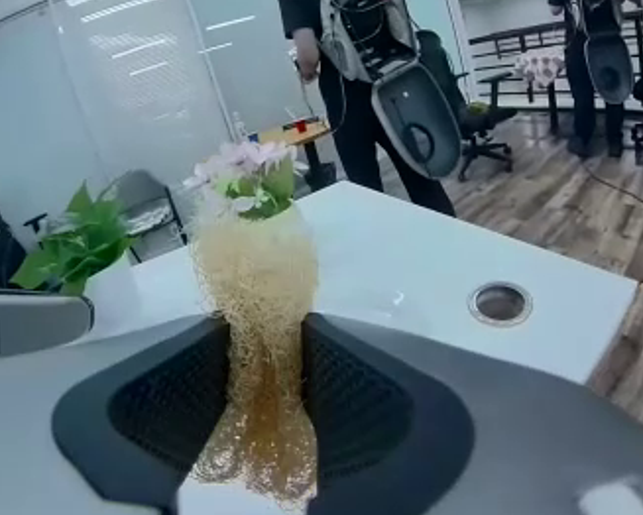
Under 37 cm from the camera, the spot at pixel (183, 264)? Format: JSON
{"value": false}
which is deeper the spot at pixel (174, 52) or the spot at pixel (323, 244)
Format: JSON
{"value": "spot at pixel (174, 52)"}
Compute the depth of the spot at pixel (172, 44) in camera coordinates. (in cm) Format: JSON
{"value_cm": 166}
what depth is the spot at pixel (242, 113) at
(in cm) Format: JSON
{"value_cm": 213}
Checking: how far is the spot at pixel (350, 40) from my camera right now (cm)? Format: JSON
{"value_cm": 84}
